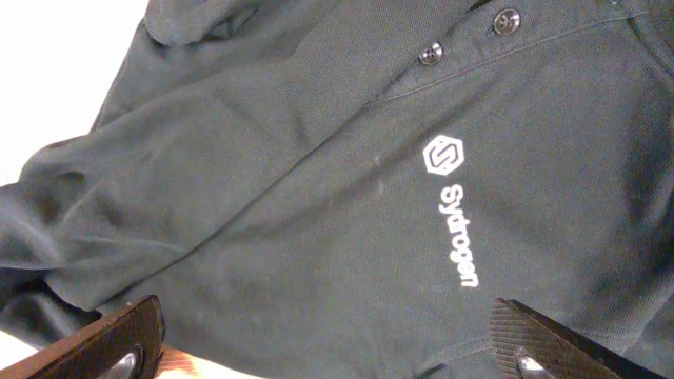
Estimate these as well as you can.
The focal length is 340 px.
Query: How far forward of the tool tip is the small white logo @ 443,152, along the tool axis (inches)? Roughly is fine.
Result: 4 in
Query: Camera view: the small white logo @ 443,152 left or right of the gripper?
Result: Right
